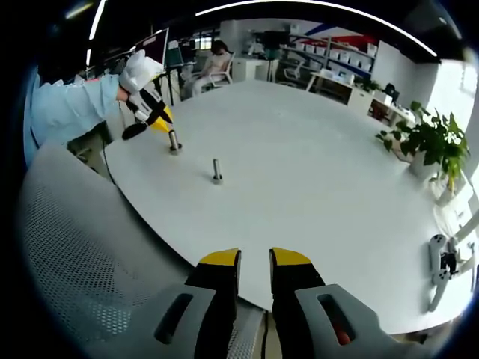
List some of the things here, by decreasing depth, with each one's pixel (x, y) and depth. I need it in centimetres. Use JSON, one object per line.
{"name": "white office chair", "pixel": [291, 74], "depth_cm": 355.4}
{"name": "white cabinet", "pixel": [242, 69], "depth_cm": 295.4}
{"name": "white desk", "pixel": [243, 69], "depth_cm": 294.0}
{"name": "white office chair", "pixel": [227, 78], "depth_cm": 214.9}
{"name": "green potted plant", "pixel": [368, 85], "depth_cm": 201.6}
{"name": "white cabinet", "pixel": [360, 101], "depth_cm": 193.1}
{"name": "metal bolt", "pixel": [175, 146], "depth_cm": 38.5}
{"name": "white desk", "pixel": [261, 166], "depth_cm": 37.6}
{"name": "metal bolt", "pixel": [217, 179], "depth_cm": 32.7}

